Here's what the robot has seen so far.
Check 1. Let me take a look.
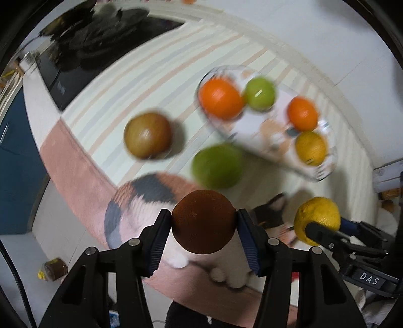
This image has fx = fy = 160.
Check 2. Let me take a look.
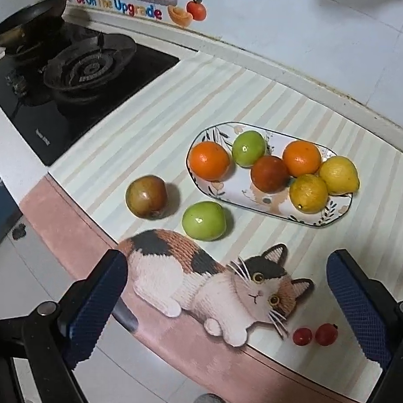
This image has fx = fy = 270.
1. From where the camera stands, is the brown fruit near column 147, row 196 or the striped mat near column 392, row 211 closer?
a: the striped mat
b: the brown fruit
b: the brown fruit
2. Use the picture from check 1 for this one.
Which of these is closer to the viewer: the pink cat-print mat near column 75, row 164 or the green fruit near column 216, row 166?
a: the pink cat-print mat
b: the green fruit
b: the green fruit
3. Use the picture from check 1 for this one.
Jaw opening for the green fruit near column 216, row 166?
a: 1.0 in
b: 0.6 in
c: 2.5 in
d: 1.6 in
c: 2.5 in
